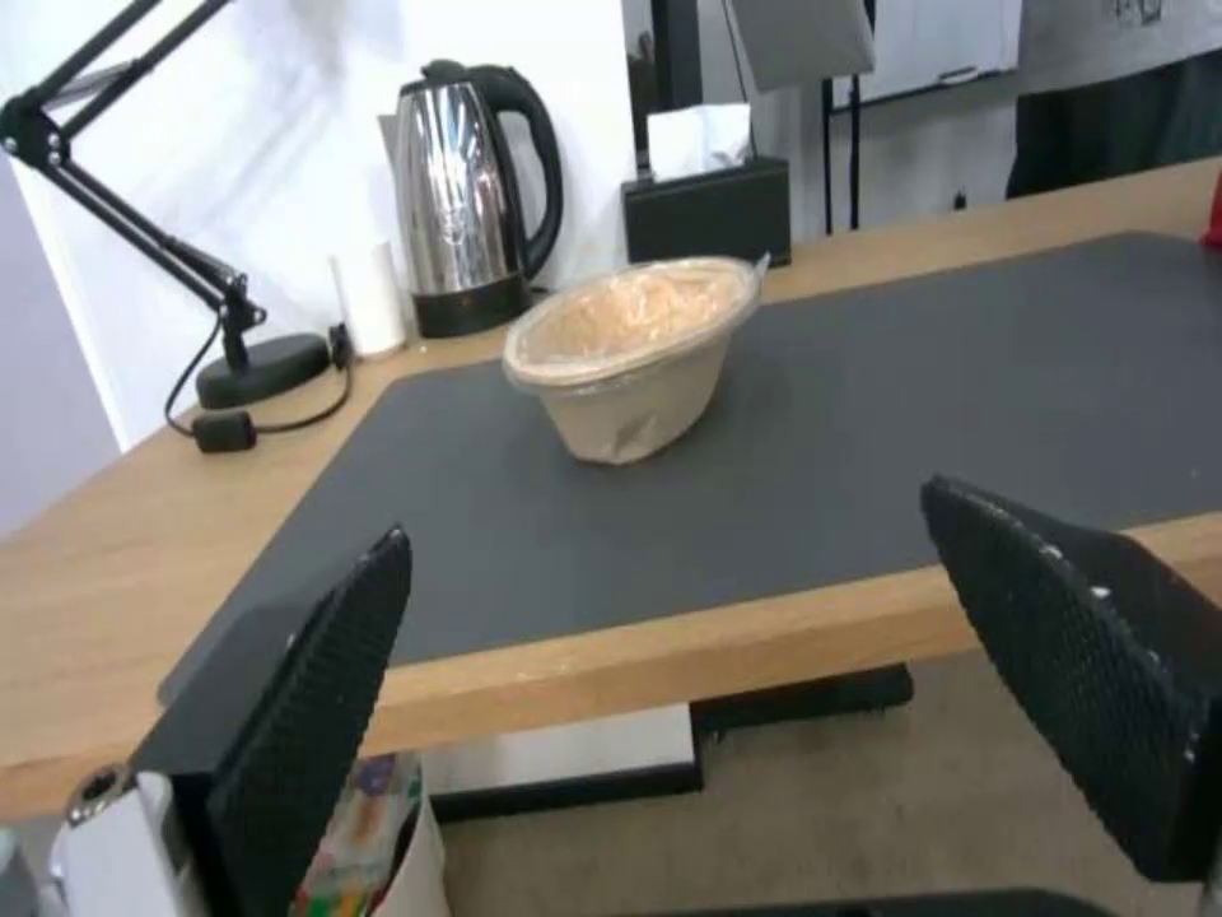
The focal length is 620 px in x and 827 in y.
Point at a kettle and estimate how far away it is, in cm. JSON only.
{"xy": [472, 259], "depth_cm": 72.3}
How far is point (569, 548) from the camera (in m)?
0.308
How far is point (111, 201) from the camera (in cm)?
63.4
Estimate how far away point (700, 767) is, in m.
1.246
